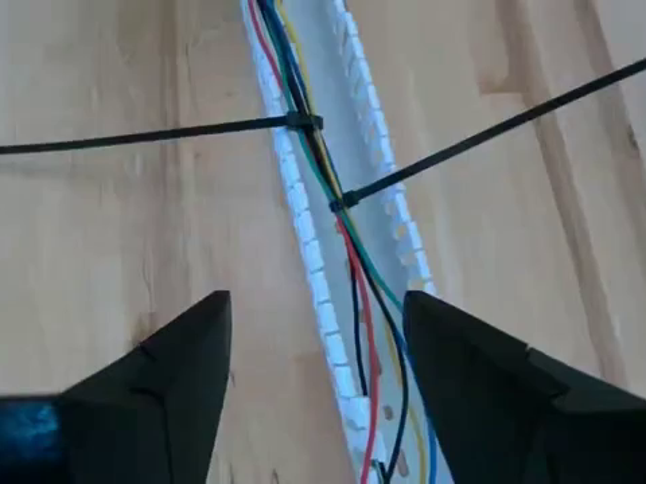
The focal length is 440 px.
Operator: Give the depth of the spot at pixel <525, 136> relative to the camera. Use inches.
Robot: Close to 9.8 inches.
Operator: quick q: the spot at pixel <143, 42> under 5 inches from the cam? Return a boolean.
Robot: False
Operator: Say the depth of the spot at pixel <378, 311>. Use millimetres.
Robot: Around 225 millimetres.
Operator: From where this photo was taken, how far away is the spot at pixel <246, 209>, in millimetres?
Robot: Estimated at 229 millimetres.
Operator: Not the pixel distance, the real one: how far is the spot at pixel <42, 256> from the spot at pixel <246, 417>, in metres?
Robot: Best guess: 0.134 metres.
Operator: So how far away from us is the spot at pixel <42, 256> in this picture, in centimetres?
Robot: 21.4 centimetres.
